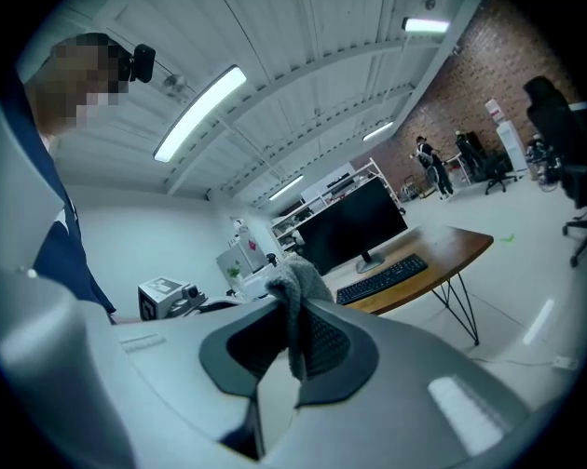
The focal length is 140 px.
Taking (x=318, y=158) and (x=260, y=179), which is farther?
(x=318, y=158)

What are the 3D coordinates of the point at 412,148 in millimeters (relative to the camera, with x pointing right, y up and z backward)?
(3844, 2749, -3259)

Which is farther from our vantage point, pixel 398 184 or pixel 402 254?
pixel 398 184

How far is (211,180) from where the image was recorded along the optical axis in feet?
8.090

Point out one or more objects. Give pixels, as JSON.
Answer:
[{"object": "grey cloth", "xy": [295, 287]}]

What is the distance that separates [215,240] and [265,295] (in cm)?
151.6

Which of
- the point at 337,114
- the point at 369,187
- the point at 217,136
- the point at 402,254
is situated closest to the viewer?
the point at 402,254

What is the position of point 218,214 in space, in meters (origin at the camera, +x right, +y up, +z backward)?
(-1.520, 0.400, -2.629)

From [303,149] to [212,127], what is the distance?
226.7 cm

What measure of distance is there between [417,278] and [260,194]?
4094 millimetres

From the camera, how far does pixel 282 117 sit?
1.926m

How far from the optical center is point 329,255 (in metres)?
0.907

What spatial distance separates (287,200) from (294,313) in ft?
13.534

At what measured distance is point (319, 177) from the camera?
12.715 feet

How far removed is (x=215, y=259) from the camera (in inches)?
82.79

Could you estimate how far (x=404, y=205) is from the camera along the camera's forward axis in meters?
3.907

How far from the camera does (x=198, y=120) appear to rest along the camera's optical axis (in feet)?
3.050

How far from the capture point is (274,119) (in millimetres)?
1883
